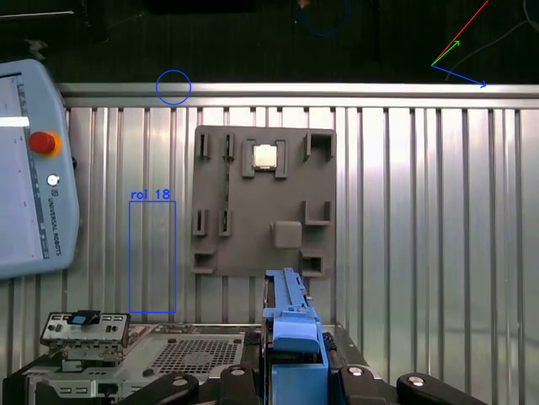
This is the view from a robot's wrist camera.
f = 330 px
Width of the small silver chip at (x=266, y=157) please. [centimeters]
3.2 centimetres
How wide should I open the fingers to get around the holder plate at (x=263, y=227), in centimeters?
20.2 centimetres
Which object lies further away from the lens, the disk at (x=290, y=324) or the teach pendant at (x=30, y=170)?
the teach pendant
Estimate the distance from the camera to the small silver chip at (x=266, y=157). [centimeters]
47.2 centimetres
